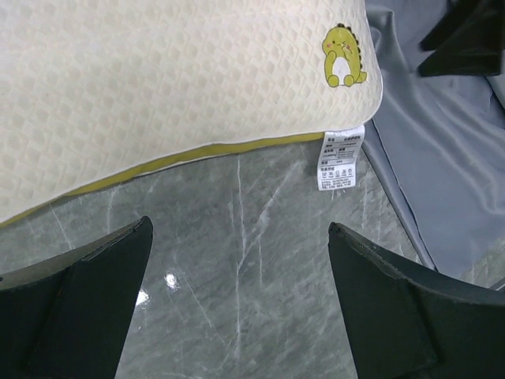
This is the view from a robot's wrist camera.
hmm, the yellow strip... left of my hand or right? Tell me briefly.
Left!
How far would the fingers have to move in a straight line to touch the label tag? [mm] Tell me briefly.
About 227 millimeters.
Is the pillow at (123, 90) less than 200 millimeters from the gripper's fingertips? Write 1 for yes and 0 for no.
1
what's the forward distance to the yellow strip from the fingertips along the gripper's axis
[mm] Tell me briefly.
About 145 millimeters along the axis.
